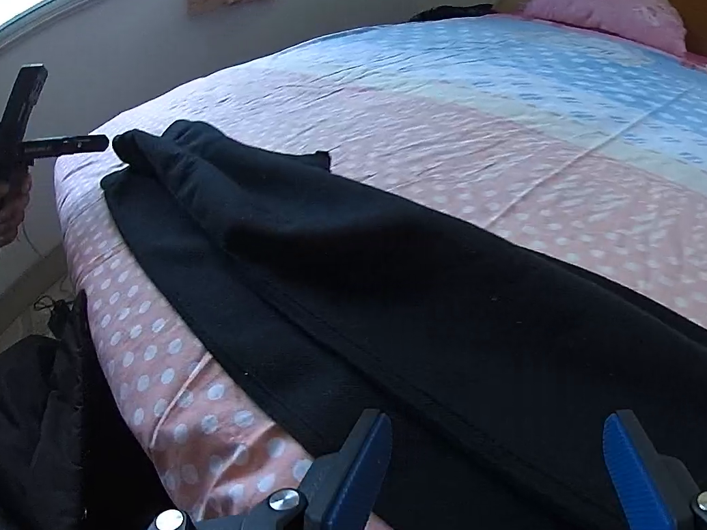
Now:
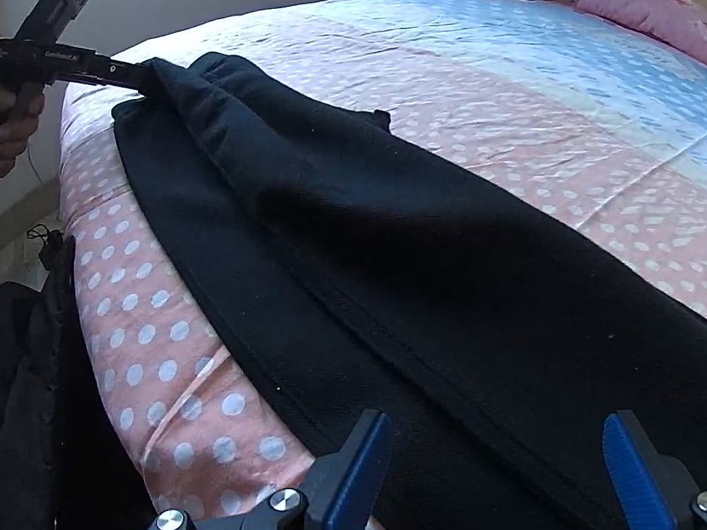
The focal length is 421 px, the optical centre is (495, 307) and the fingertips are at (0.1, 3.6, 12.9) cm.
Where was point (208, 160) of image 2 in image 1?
[186, 213]
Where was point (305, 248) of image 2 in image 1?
[263, 271]
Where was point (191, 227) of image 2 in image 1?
[176, 267]
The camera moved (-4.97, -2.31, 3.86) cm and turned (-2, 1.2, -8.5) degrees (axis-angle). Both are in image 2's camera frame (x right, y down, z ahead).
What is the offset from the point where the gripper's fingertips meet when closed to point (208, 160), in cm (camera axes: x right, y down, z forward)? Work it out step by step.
In image 1: (186, 213)
Lens distortion: too large to triangulate
Depth by eye ≈ 21.6 cm
Right of the camera ≈ -18.8 cm
Down from the camera ≈ -9.6 cm
From the fingertips = (right, down, depth) − fingertips = (-18.8, -9.6, 21.6) − (0.1, 3.6, 12.9) = (-18.9, -13.2, 8.7) cm
Between the fingers? no
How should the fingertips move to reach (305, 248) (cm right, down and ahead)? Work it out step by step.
In image 1: (263, 271)
Lens distortion: too large to triangulate
Depth by eye ≈ 18.2 cm
Right of the camera ≈ -8.9 cm
Down from the camera ≈ -2.8 cm
From the fingertips = (right, down, depth) − fingertips = (-8.9, -2.8, 18.2) − (0.1, 3.6, 12.9) = (-9.0, -6.4, 5.3) cm
Between the fingers? no
